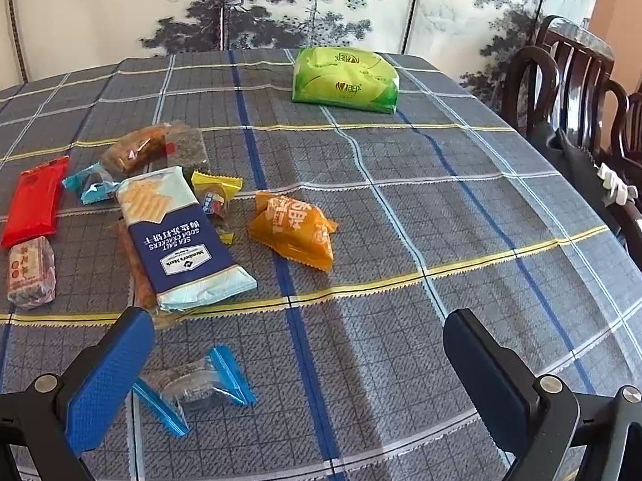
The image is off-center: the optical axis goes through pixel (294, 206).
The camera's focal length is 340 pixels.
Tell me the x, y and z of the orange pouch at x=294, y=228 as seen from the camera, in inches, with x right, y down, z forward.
-0.1, 0.5, 9.0
